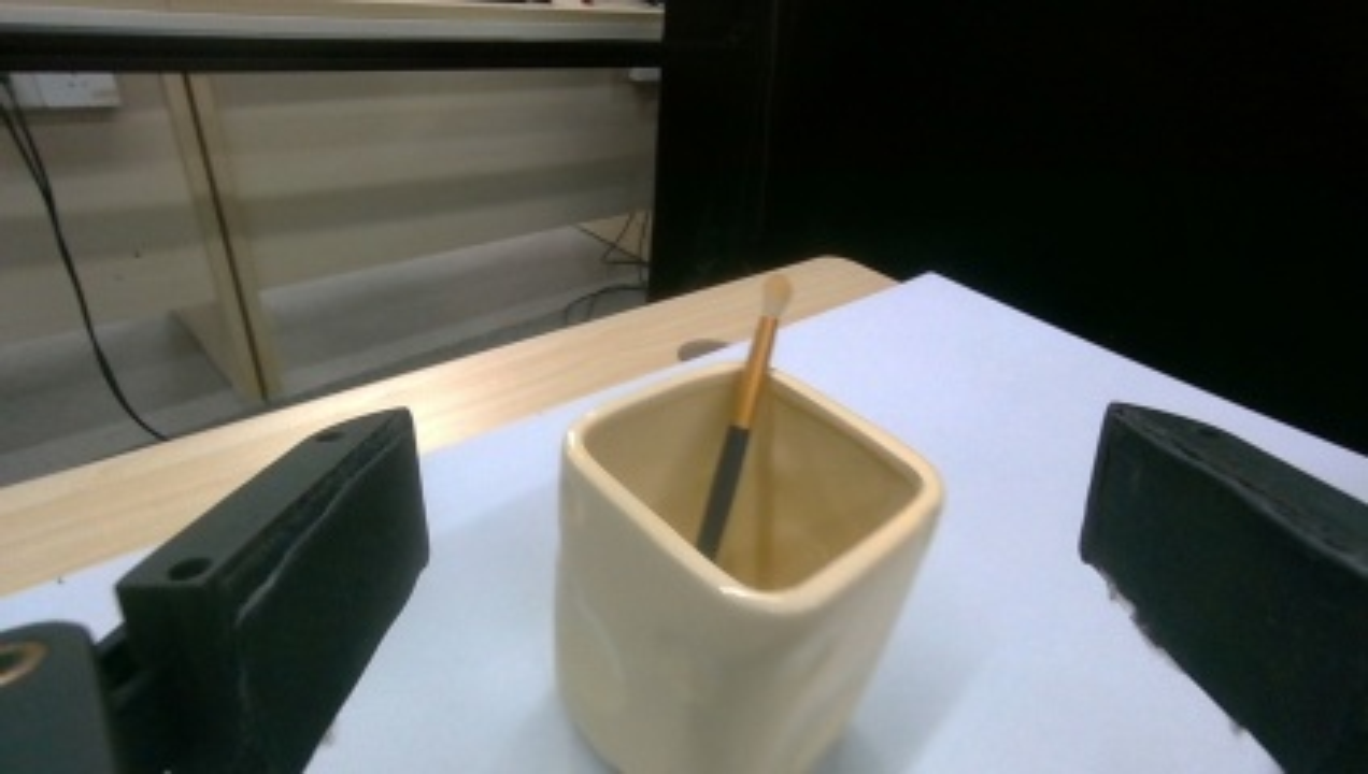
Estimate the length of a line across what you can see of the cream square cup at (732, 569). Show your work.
Physical size ~ 9.3 cm
Opposite edges: (559, 569), (914, 569)
Size in pixels = 914 - 559 = 355 px
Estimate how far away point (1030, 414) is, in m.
0.43
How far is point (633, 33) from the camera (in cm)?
144.8
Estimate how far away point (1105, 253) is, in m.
1.01
